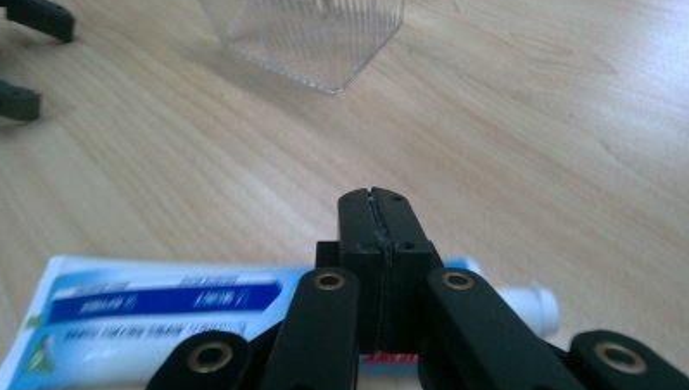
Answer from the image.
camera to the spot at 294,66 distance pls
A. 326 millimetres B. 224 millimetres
B

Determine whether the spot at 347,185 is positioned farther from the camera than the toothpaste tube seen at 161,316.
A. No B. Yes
B

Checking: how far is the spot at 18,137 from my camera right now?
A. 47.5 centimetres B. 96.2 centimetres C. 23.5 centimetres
C

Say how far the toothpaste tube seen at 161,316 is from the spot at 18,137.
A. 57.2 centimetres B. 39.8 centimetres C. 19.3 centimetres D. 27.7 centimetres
C

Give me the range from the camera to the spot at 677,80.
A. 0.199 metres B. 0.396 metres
A

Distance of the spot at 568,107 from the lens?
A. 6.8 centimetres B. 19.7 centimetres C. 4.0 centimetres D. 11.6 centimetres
B

